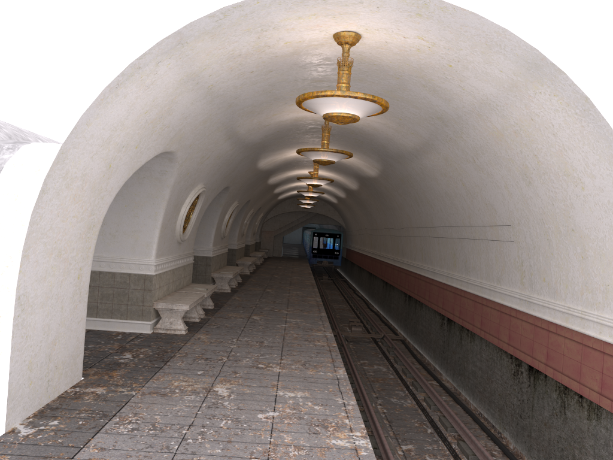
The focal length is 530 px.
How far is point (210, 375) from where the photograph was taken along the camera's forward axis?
21.7ft

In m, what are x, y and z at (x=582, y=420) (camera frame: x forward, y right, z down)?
(5.99, 3.11, 2.14)

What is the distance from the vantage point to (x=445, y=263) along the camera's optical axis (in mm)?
11420

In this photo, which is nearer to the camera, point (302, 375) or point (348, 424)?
point (348, 424)

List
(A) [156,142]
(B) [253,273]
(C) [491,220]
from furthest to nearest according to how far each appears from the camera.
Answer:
(B) [253,273] → (C) [491,220] → (A) [156,142]

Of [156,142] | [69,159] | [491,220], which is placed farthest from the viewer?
[491,220]

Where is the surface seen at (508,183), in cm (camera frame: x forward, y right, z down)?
(719, 274, -63)

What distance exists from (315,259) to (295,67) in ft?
94.9

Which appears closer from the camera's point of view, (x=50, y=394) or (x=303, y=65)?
(x=50, y=394)

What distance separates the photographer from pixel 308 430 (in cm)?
503

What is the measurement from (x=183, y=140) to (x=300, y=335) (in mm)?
4148

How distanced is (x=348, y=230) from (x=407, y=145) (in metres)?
22.7

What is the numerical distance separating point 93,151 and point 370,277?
62.8ft

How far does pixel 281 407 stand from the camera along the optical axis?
18.4ft

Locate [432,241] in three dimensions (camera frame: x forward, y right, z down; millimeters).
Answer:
(12410, 2946, 273)

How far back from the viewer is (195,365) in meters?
7.03

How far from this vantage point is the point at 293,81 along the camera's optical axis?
734cm

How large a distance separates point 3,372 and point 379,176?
33.7ft

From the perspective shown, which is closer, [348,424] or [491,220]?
[348,424]

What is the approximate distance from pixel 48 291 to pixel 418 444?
5.60 meters

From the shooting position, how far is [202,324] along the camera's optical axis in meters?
9.94

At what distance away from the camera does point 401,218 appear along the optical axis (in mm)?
15316

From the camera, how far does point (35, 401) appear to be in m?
4.98
